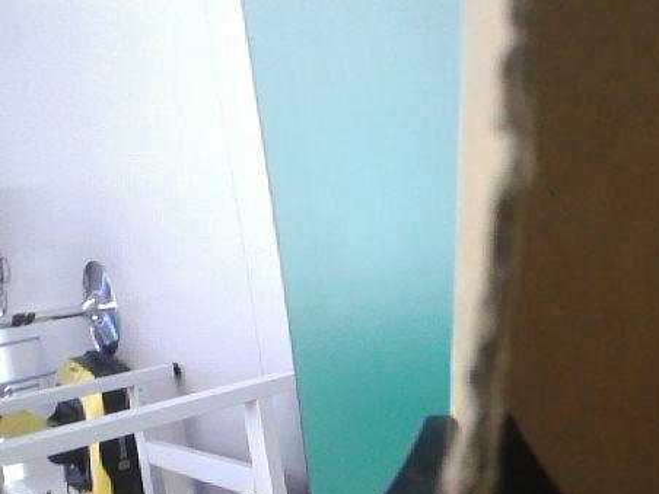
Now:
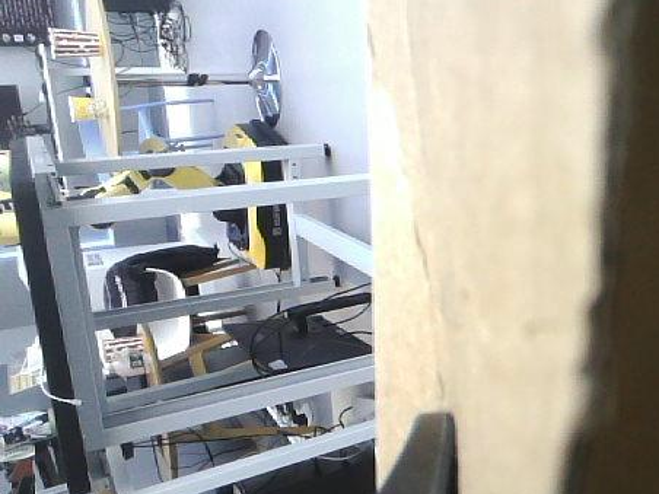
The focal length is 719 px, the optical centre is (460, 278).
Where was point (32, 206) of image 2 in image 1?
out of view
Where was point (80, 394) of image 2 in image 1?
out of view
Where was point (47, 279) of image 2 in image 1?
out of view
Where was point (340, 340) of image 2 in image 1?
out of view
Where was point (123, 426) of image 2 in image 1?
out of view
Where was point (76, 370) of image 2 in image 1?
out of view
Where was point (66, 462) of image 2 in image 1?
out of view
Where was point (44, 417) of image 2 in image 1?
out of view
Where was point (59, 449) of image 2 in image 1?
out of view
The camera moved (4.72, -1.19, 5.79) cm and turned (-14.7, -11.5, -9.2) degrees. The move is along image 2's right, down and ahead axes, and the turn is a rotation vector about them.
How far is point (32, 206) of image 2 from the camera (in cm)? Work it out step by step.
In image 1: out of view, so can't triangulate
Estimated depth ≈ 226.1 cm
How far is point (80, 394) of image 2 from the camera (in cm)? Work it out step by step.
In image 1: out of view, so can't triangulate
Estimated depth ≈ 230.6 cm
